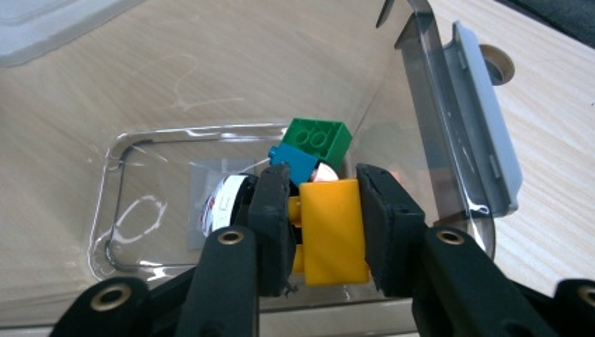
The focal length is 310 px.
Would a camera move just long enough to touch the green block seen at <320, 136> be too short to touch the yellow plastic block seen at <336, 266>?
no
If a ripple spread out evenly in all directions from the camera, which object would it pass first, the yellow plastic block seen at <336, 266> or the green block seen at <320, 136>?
the yellow plastic block
